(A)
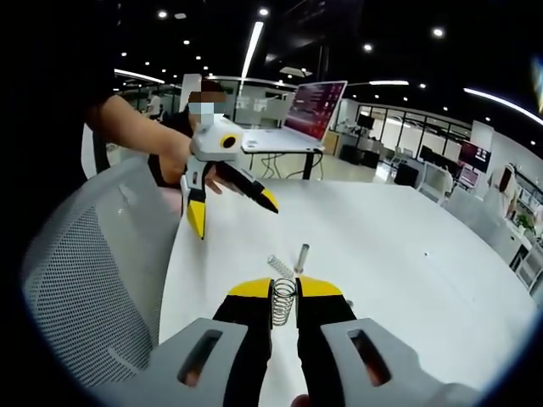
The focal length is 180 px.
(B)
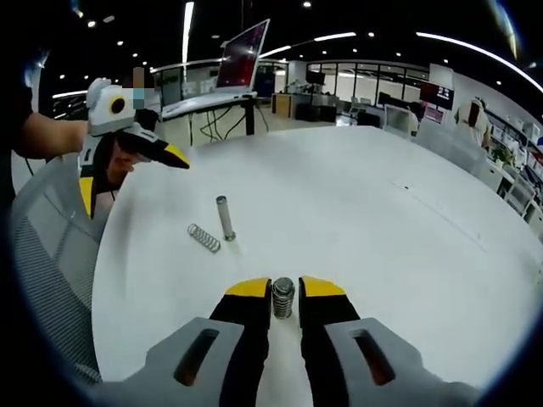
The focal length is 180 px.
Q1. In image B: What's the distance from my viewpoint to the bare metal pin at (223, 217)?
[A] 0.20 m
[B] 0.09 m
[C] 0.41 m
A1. A

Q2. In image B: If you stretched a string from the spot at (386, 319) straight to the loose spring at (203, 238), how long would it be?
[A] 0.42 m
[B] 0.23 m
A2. B

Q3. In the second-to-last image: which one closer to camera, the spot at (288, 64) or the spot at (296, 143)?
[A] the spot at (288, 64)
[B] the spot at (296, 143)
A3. B

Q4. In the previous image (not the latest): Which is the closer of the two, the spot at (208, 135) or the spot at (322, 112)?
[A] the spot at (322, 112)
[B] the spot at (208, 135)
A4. B

